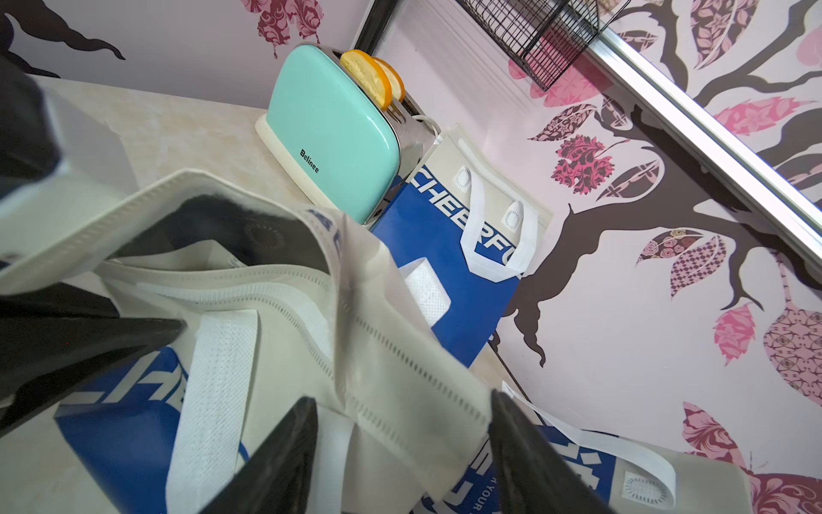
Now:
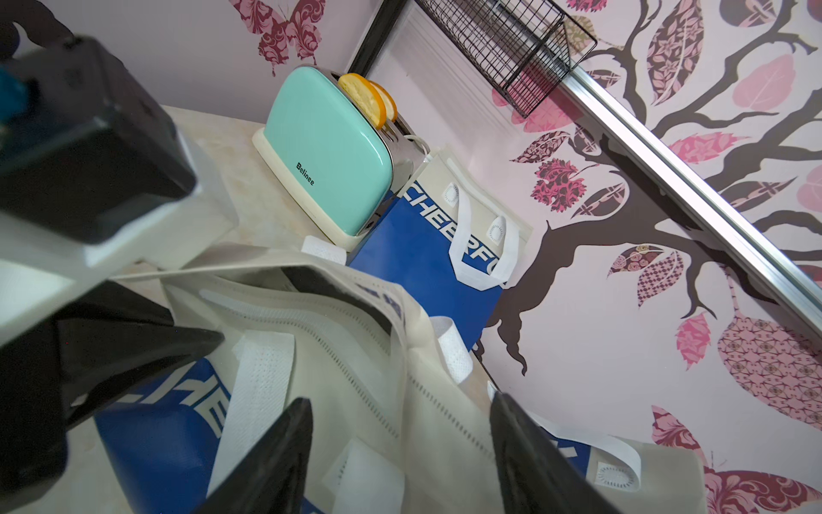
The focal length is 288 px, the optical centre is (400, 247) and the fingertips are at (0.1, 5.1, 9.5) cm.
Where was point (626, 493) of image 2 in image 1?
[658, 509]
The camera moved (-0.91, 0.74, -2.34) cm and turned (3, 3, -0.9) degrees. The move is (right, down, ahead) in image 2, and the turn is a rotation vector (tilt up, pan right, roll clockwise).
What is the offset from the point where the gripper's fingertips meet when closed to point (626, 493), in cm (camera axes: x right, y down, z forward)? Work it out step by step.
Match in image 1: (658, 509)
Lens distortion: small
Without the rotation = (658, 509) rotated by (-3, -3, 0.9) degrees = (640, 529)
Shift in y = 529 - 493 = 36 px
Pixels from centre = 529 - 247 = 282 px
Depth = (focal length × move down - pixels from centre × move ahead) / shift = (288 × 0.74 - 282 × (-2.34)) / 36 = (213.12 - (-659.88)) / 36 = 873 / 36 = 24.2 cm
Right of the camera ≈ 19.0 cm
Down from the camera ≈ 19.3 cm
From the fingertips = (right, down, depth) - fingertips = (19.0, 19.3, 24.2) - (0.1, 5.1, 9.5) = (18.9, 14.2, 14.7) cm
Between the fingers? no
